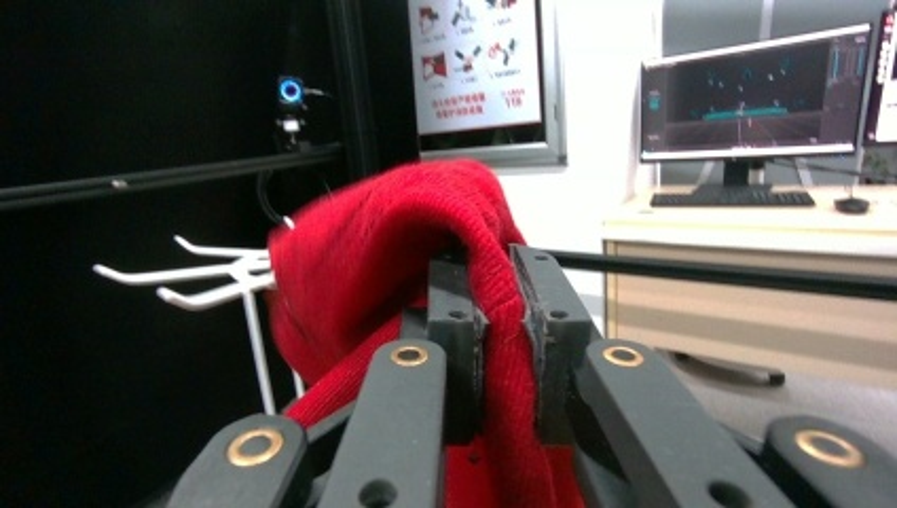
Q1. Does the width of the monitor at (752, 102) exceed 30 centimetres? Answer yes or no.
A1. yes

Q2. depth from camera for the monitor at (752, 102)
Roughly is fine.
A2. 146 centimetres, roughly.

